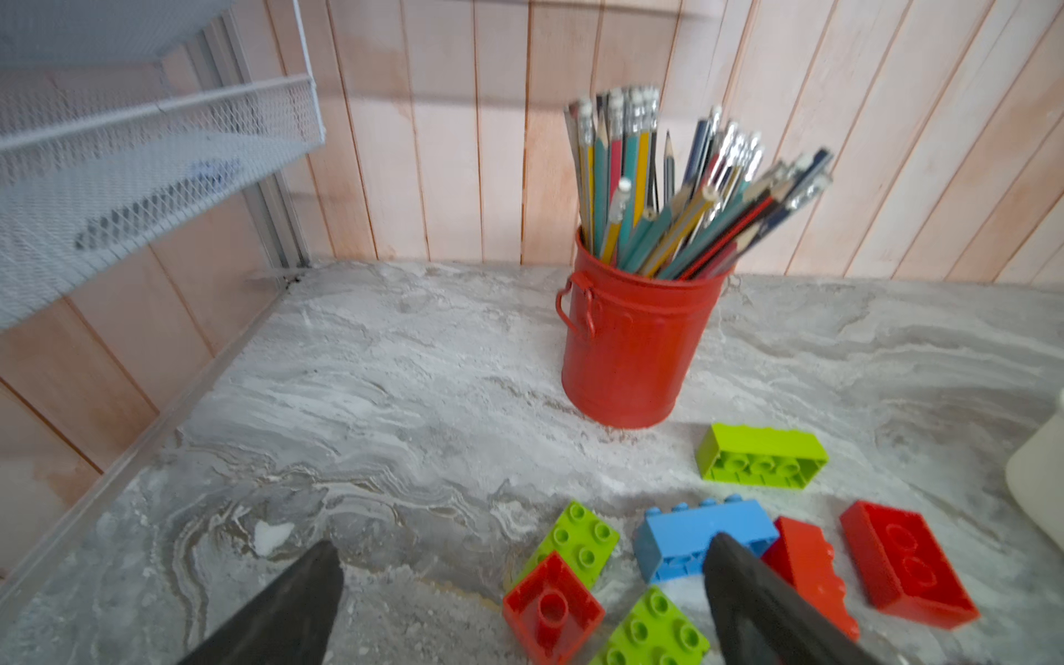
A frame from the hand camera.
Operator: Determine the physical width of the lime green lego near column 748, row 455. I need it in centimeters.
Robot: 3.7 cm
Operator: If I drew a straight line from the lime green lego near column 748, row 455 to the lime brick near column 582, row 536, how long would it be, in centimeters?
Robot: 11.9 cm
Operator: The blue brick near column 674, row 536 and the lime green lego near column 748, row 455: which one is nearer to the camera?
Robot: the blue brick
